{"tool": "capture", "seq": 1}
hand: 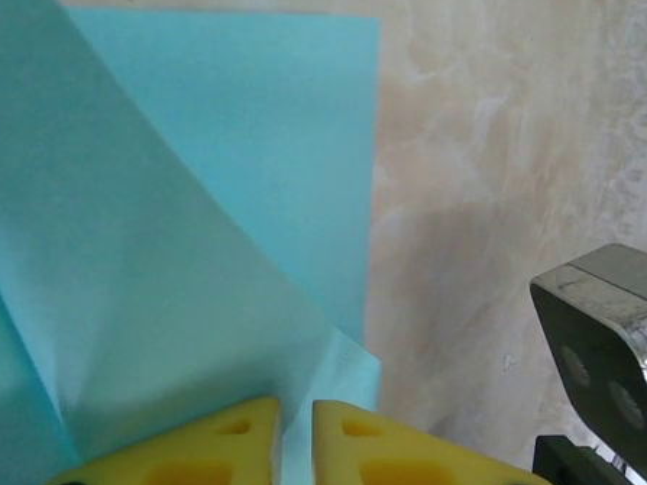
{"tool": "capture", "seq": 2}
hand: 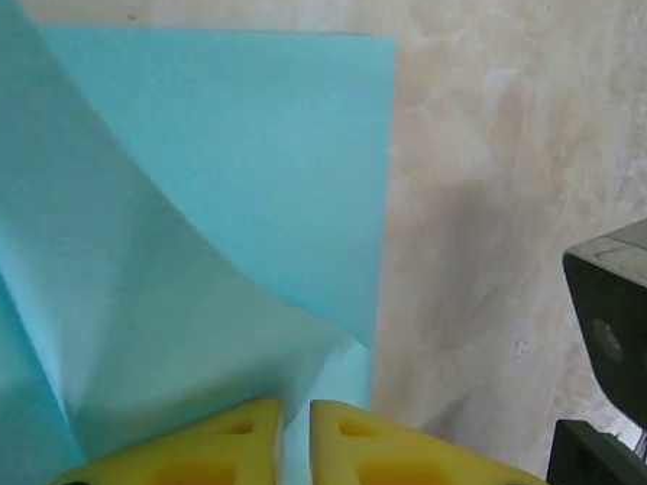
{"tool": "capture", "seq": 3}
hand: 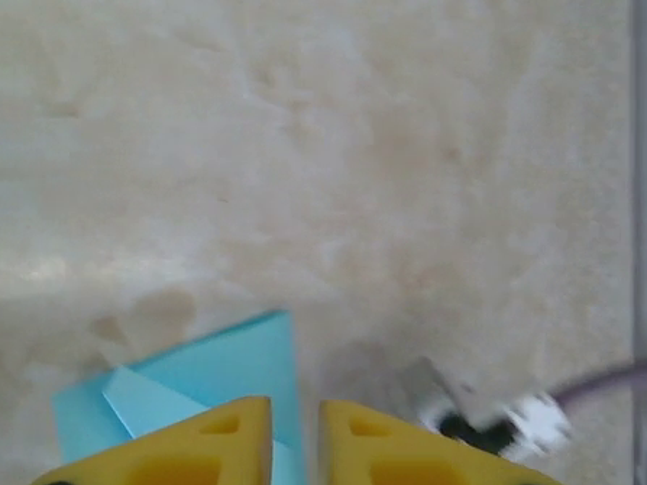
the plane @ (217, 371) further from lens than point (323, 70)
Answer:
No.
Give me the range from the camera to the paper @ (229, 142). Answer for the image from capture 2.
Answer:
Roughly 3.1 inches.
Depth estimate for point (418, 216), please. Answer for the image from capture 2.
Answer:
Roughly 5.1 inches.
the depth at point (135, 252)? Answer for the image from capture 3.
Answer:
Roughly 7.4 inches.
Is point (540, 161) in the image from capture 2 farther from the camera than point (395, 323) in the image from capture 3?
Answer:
No.
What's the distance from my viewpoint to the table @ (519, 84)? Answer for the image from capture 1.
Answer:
Roughly 6.8 inches.
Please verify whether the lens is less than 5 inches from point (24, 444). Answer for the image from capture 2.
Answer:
Yes.
